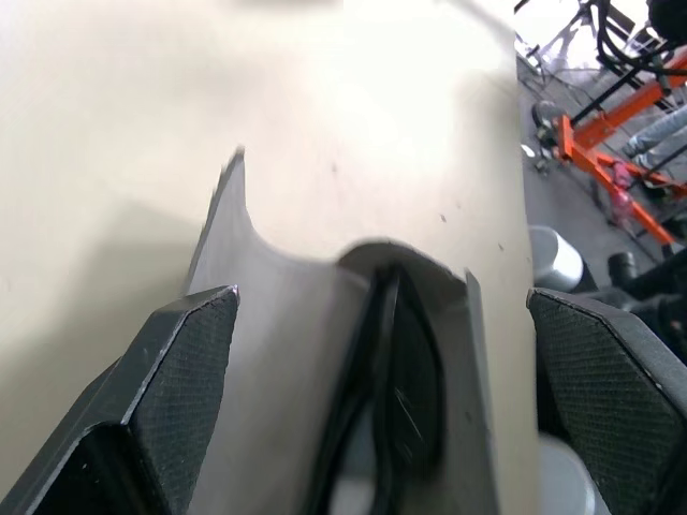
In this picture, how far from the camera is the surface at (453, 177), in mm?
234 millimetres
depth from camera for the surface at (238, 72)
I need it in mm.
187 millimetres
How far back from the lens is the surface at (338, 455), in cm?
12.7 centimetres
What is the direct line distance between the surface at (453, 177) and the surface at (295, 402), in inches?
6.2 inches
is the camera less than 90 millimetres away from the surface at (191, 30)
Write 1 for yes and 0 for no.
0
